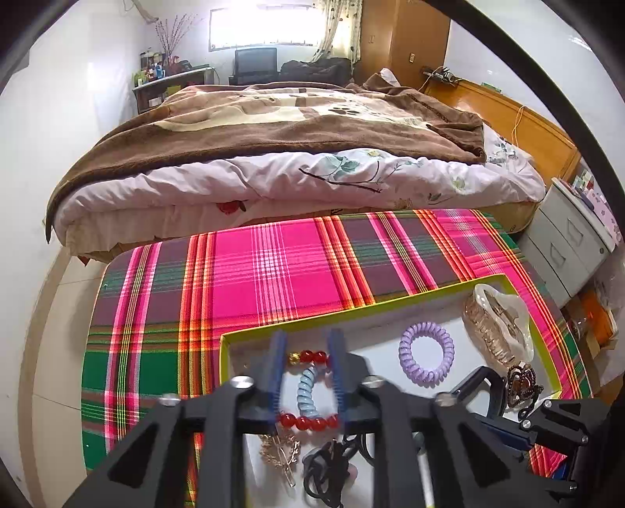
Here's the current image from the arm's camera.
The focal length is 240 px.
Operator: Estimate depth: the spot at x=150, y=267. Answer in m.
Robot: 0.214 m
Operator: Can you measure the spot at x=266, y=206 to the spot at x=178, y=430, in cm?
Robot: 49.0 cm
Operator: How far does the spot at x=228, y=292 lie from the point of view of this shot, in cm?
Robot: 20.5 cm
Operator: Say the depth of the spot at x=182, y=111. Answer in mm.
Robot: 663 mm
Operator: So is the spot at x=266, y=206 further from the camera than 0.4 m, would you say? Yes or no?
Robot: Yes
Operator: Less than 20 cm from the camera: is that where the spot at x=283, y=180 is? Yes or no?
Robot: No
